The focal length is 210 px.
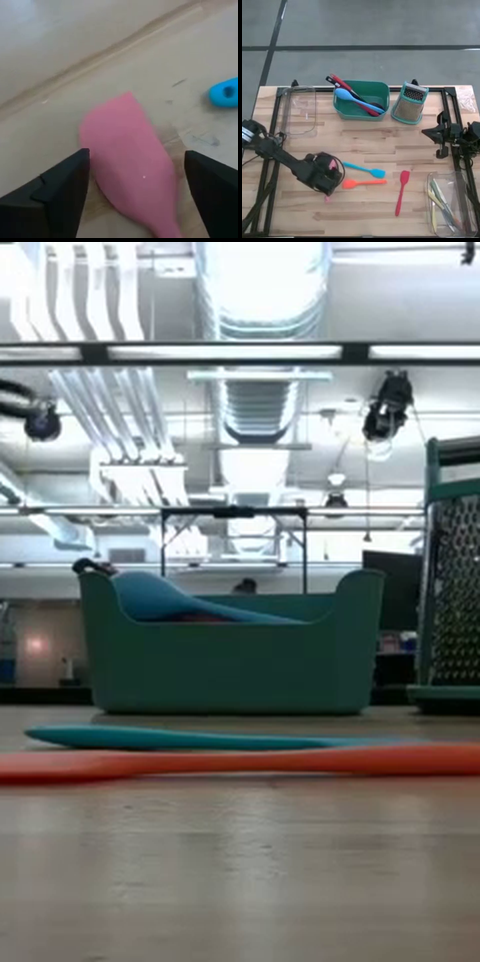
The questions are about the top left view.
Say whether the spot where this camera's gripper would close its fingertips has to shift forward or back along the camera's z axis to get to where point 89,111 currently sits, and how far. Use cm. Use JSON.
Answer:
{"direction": "forward", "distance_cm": 2.5}

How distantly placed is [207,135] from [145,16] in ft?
0.310

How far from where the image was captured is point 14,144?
12.7 cm

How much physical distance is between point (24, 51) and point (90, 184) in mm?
96

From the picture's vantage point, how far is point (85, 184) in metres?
0.096

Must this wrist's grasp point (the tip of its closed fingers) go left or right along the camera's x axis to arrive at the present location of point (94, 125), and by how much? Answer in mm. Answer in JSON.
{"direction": "left", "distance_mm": 24}

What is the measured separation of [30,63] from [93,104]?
0.049 metres

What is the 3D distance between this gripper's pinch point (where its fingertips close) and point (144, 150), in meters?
0.014

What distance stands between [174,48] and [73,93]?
7.7 centimetres

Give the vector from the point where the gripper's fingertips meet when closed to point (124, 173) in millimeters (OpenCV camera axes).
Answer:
(-7, 10, 9)

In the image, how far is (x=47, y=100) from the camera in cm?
13.5

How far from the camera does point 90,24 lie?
150 millimetres

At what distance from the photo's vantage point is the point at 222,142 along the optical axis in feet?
0.444

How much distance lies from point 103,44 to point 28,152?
86mm

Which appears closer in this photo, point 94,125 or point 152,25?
point 94,125

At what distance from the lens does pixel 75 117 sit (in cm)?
13.4

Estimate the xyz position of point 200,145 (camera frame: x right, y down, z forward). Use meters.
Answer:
(0.051, 0.017, 0.134)

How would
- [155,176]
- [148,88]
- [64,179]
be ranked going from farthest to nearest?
[148,88], [155,176], [64,179]

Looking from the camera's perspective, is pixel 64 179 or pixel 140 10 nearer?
pixel 64 179

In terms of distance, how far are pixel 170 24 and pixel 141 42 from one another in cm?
2.7

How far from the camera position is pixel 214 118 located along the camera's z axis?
13.8cm

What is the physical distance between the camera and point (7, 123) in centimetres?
13.0

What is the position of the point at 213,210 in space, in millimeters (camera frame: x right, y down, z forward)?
(36, 35, 80)

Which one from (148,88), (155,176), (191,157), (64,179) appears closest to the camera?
(64,179)

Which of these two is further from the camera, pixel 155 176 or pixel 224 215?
pixel 155 176

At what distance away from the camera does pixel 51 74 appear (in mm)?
139

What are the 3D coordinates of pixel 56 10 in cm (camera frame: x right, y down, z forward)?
(-4.4, -7.6, 15.0)
